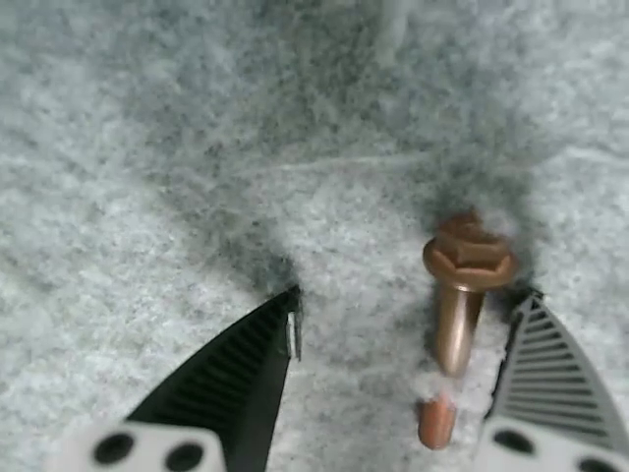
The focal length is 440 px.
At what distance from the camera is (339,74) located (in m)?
0.091

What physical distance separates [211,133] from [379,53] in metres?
0.039

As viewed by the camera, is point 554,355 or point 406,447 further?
point 406,447

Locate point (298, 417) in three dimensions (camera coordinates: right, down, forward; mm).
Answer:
(-5, 53, 130)

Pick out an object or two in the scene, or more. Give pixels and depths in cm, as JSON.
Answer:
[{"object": "copper bolt", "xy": [462, 285], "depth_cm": 9.9}]

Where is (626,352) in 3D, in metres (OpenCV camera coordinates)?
(0.082, 0.031, 0.117)

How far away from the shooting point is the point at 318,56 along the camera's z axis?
89mm

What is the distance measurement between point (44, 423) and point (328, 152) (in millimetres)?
119

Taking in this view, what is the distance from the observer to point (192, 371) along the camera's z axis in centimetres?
9.3

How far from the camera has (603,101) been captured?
0.299 feet

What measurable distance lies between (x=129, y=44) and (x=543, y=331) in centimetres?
10.7

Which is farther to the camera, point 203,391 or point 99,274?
point 99,274

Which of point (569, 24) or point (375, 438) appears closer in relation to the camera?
point (569, 24)

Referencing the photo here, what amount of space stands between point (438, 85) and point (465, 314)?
0.053 meters

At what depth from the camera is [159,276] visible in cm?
11.1

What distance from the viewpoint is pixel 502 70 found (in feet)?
0.293

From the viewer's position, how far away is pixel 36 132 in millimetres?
97

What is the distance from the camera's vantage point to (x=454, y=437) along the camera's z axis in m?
0.131
